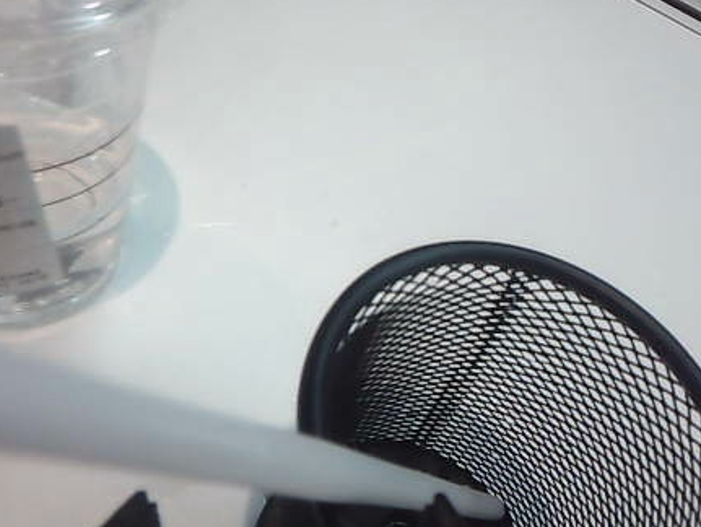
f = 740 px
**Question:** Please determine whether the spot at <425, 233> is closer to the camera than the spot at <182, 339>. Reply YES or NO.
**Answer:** NO

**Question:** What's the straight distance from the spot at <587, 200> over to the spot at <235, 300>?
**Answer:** 0.176 meters

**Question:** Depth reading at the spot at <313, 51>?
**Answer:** 0.368 meters

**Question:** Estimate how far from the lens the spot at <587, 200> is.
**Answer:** 0.343 meters

